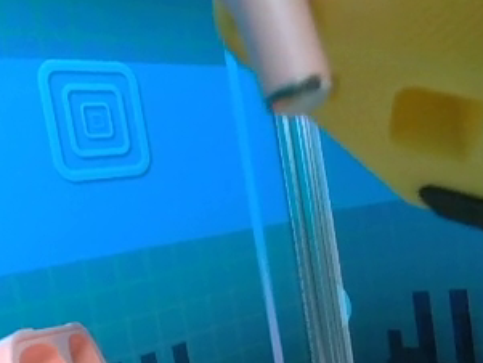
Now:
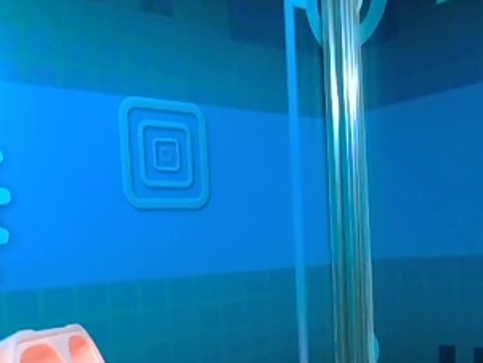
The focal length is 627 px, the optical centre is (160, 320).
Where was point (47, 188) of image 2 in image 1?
out of view
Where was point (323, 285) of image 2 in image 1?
[284, 243]
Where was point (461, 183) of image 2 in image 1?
hidden
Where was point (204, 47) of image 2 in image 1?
out of view
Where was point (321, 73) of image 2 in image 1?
hidden
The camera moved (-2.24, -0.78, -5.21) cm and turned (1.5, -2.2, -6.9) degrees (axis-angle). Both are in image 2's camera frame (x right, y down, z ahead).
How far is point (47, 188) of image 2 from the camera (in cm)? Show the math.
In image 1: out of view, so can't triangulate
Depth by eye ≈ 59.8 cm
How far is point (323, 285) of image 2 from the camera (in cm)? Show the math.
In image 1: (284, 243)
Lens distortion: small
Corrected for the turn = (284, 243) rotated by (-1.5, 2.2, 6.9) degrees = (316, 276)
Disparity in y = 276 − 285 = -9 px, too small to triangulate
Depth by eye ≈ 83.0 cm
